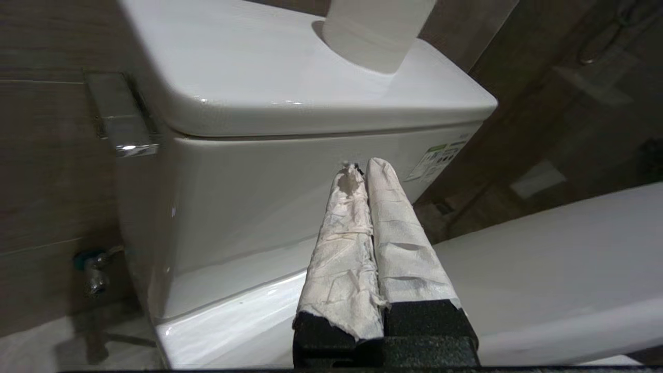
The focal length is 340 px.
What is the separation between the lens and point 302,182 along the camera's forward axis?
1.032 ft

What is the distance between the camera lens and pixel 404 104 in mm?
319

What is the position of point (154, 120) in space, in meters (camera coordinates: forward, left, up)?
(0.221, 0.116, 0.046)

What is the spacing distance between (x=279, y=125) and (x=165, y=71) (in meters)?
0.079

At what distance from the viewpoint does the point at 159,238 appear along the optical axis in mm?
285

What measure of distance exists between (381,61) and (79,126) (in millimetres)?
398

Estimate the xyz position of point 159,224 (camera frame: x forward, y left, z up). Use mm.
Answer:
(275, 141, -28)

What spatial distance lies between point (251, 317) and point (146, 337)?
19.31 inches

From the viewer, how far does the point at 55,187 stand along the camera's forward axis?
0.487 metres

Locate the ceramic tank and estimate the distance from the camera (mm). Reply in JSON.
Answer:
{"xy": [311, 171], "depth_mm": 309}

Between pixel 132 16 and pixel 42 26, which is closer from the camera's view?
pixel 132 16

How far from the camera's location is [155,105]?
210 mm

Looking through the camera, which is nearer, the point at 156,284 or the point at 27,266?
the point at 156,284

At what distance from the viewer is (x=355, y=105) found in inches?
10.96

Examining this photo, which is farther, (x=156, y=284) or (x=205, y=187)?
(x=156, y=284)

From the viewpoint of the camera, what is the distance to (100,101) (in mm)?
222

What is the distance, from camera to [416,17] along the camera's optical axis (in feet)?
1.042

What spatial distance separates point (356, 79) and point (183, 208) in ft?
0.599
